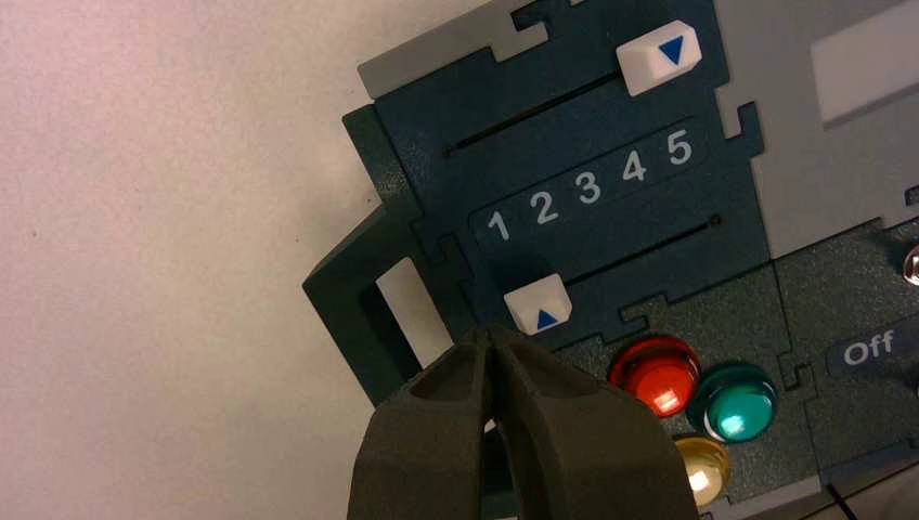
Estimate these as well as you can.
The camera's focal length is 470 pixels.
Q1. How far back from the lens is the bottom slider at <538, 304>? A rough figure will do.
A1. 14 centimeters.

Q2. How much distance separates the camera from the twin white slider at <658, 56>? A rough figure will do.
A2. 12 centimeters.

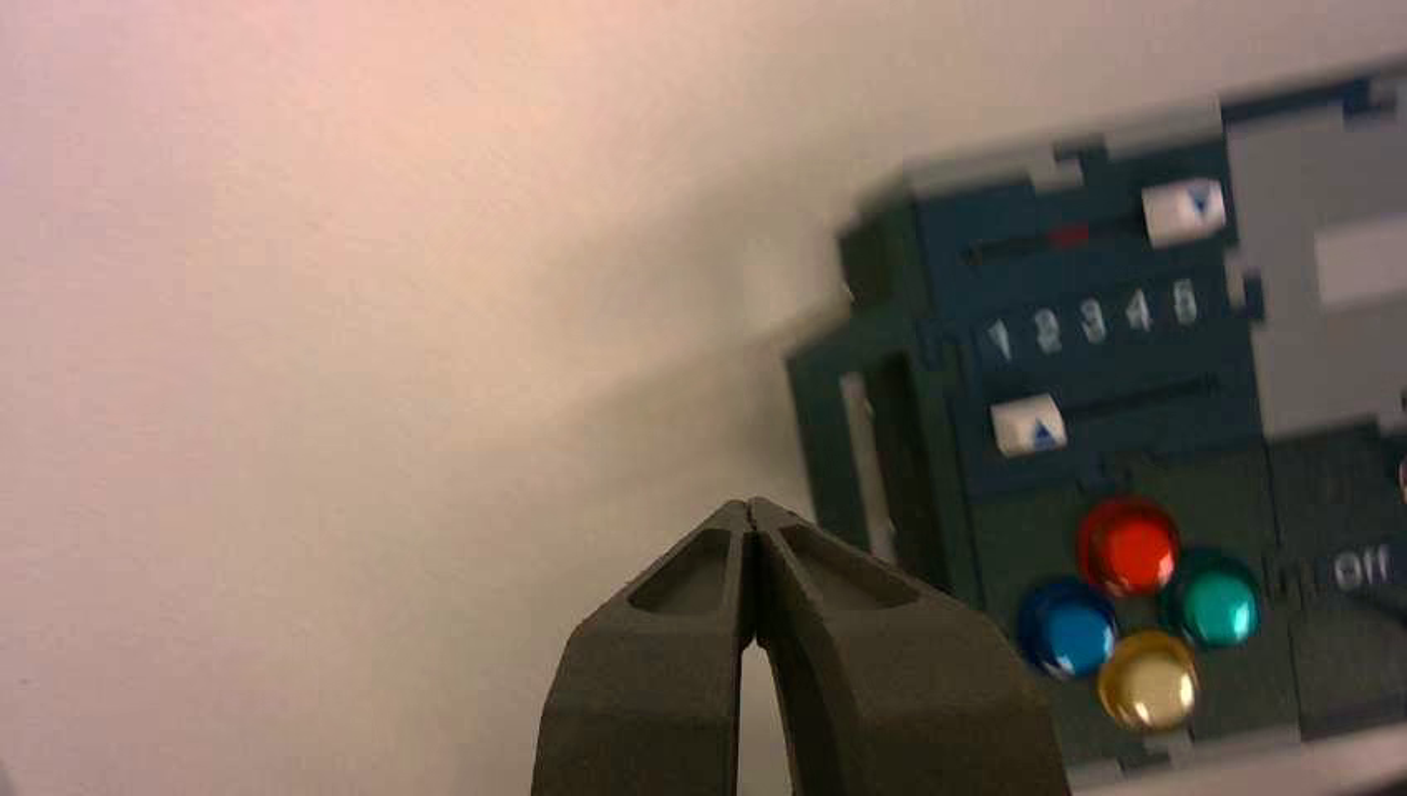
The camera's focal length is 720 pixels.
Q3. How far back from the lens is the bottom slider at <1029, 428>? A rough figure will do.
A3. 23 centimeters.

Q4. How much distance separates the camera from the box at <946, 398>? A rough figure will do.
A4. 24 centimeters.

